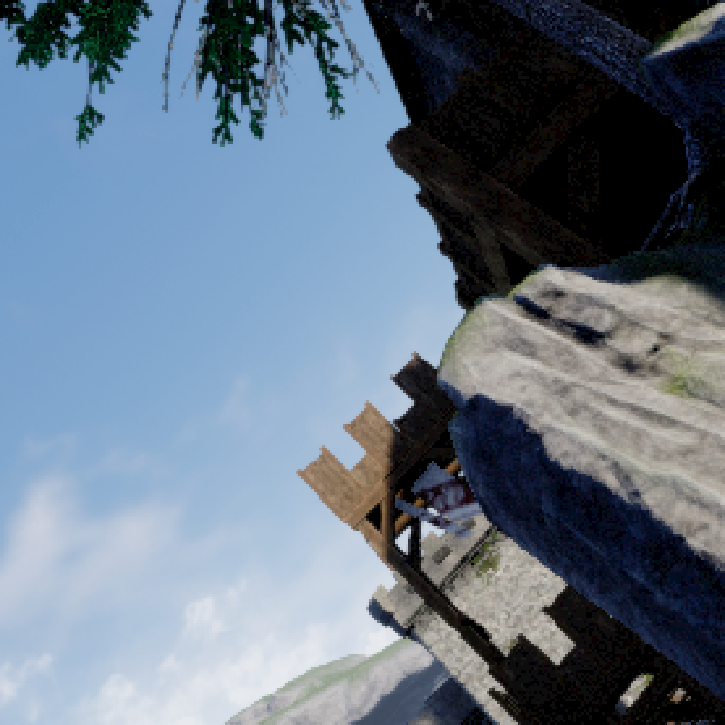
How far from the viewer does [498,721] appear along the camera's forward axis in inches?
2088

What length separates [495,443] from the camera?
11.9 feet

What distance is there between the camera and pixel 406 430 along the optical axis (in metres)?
25.3

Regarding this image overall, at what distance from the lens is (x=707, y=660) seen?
274 cm

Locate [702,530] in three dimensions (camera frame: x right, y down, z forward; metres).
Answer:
(1.10, 0.52, 2.59)

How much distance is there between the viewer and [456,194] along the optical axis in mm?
7367

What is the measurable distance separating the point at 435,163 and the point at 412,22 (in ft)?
19.8

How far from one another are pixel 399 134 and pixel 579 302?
4621 mm

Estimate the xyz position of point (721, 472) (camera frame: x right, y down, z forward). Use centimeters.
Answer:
(123, 37, 273)

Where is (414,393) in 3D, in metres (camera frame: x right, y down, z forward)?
(1.82, 0.85, 25.81)

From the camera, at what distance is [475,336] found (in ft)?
12.9

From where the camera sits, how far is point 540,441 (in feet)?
10.8

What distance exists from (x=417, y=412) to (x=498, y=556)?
34.3 metres

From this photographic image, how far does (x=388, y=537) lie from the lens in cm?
2428

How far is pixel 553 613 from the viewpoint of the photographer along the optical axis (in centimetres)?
2190
